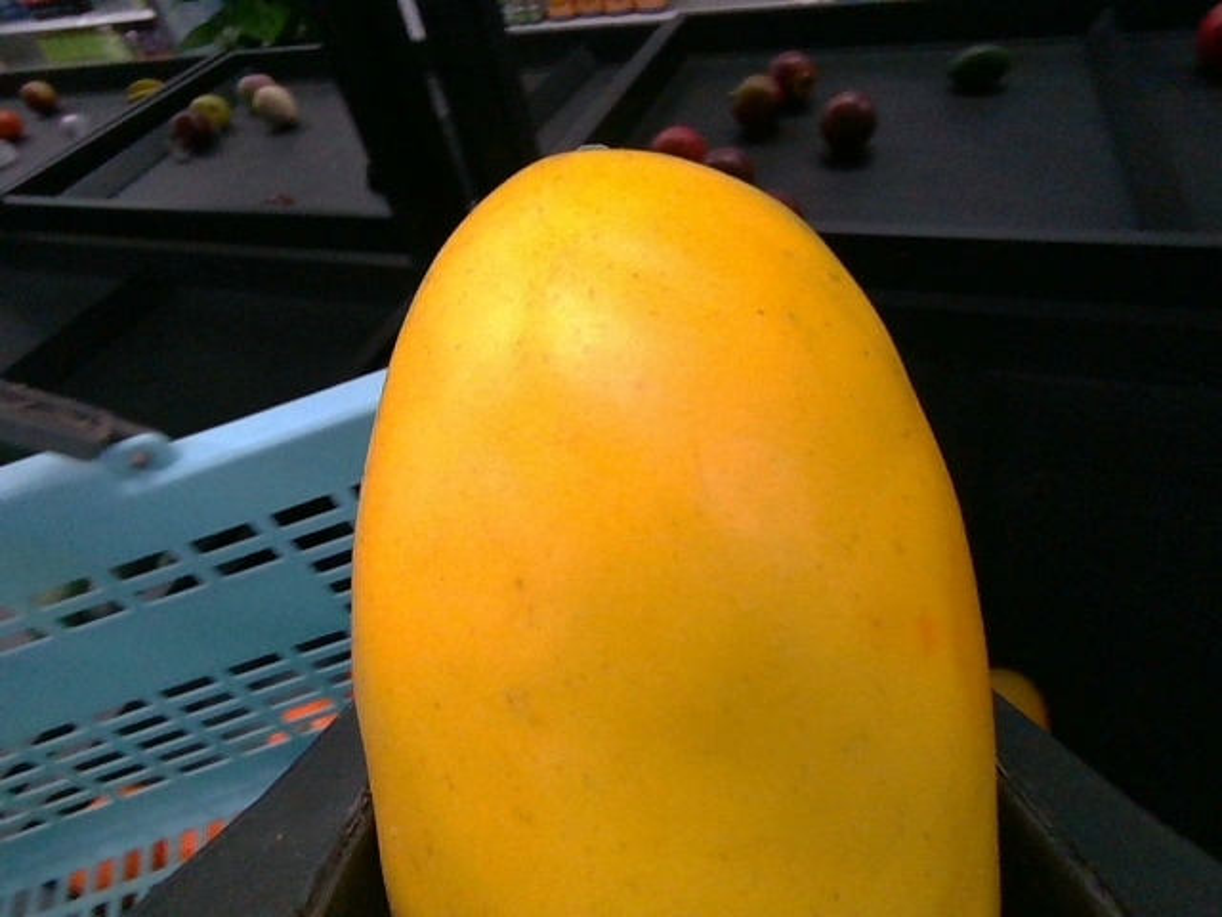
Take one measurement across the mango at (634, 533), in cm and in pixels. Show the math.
Actual span ~ 5.6 cm
Endpoints: (356, 533), (965, 533)
Span in the image = 965 - 356 = 609 px
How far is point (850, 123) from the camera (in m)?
1.007
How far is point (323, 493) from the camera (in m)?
0.264
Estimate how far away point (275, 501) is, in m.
0.262
